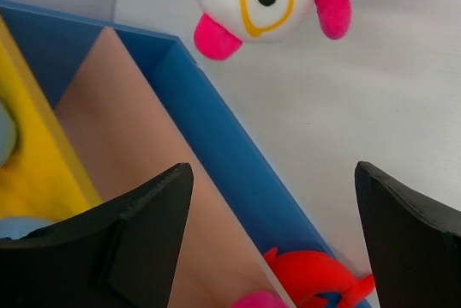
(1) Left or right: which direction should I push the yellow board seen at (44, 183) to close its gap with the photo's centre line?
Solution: right
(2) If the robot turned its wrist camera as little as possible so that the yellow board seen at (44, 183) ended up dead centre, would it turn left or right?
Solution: left
